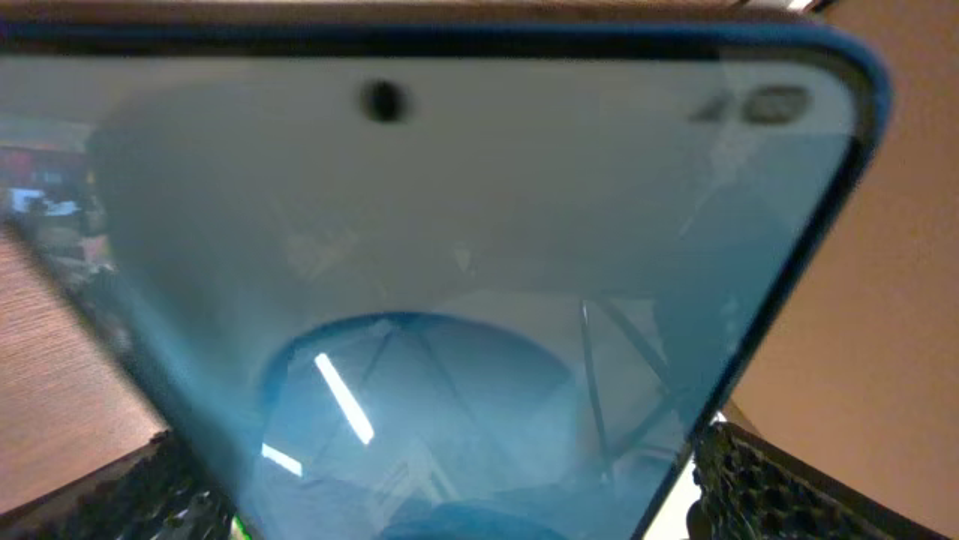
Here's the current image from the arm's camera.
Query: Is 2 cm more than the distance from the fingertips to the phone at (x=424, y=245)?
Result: No.
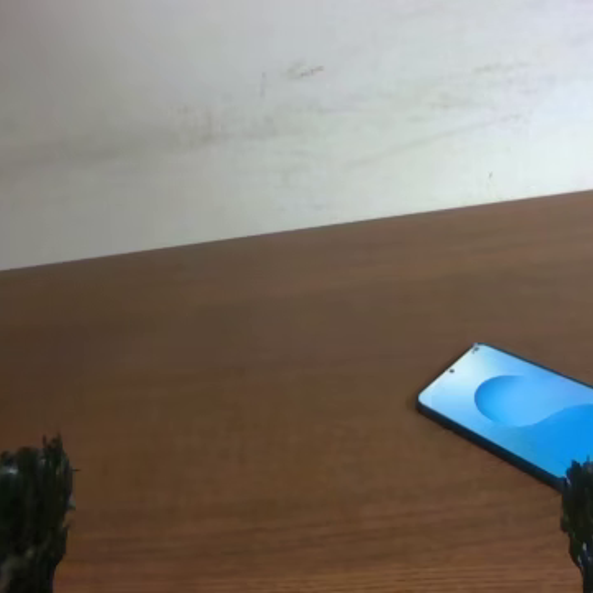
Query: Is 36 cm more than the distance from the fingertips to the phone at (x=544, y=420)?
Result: Yes.
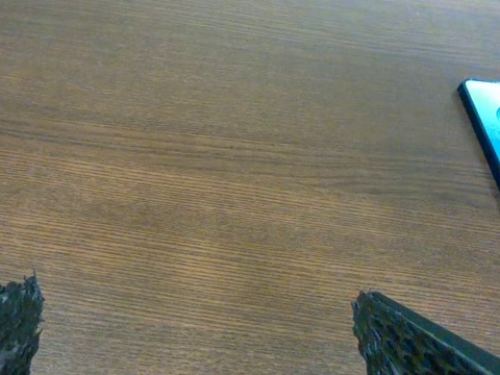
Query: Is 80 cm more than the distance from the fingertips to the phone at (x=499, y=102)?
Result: Yes.
